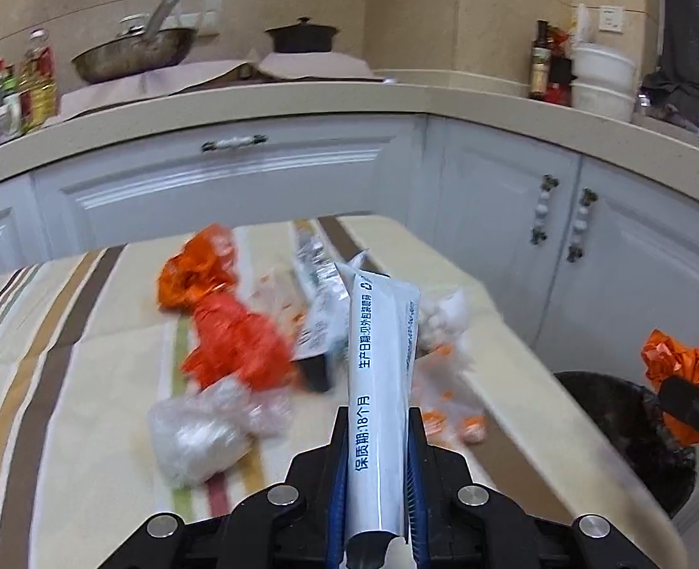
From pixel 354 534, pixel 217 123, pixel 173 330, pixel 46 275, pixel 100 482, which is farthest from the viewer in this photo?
pixel 217 123

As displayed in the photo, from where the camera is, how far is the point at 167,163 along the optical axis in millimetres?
631

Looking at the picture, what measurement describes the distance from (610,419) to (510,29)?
96.8 cm

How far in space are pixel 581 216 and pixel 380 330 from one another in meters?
0.503

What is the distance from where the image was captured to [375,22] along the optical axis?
1097 millimetres

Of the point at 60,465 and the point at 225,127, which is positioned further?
the point at 225,127

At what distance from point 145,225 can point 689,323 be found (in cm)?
88.4

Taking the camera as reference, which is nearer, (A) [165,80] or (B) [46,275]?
(B) [46,275]

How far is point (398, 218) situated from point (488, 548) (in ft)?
2.885

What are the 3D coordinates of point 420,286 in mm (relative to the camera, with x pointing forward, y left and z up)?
(355, -64, -2)

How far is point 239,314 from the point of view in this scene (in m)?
0.246

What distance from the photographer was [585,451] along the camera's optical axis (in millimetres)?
186

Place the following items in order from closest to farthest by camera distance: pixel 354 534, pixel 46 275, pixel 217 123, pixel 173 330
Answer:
1. pixel 354 534
2. pixel 173 330
3. pixel 46 275
4. pixel 217 123

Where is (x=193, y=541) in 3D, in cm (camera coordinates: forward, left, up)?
(6.5, 3.4, -5.2)

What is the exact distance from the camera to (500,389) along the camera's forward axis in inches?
9.33

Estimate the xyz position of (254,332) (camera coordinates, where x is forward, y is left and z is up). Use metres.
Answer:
(0.214, 0.053, -0.026)

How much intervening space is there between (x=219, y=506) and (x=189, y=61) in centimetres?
122.1

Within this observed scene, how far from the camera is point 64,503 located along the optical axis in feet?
0.496

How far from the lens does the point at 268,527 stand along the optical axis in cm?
6.4

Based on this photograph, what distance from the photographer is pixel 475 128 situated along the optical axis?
68.3cm

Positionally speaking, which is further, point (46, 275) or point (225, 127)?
point (225, 127)

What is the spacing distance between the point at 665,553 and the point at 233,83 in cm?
84.0

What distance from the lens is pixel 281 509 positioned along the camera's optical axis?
6.9cm
